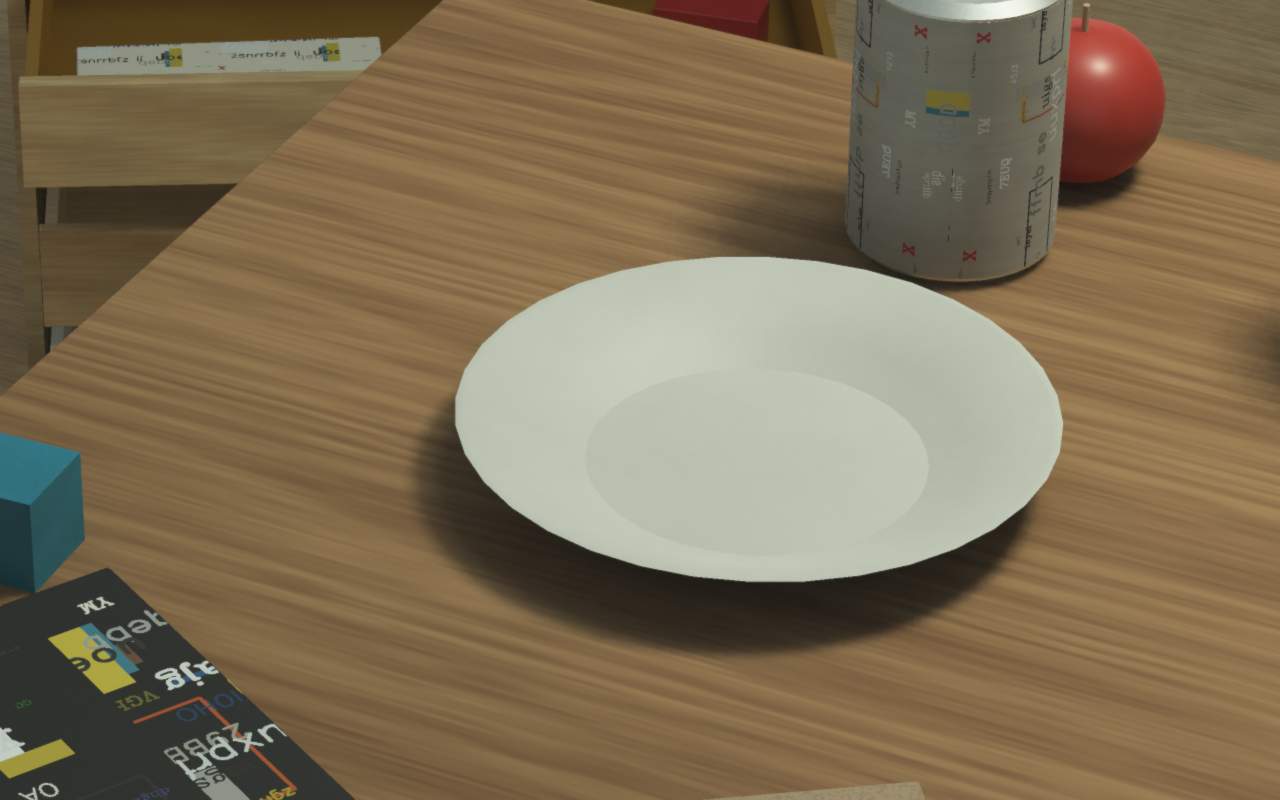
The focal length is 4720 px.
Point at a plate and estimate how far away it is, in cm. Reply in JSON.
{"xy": [758, 419], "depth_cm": 156.0}
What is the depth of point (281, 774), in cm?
137.4
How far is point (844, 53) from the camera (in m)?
3.661
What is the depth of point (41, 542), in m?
1.470
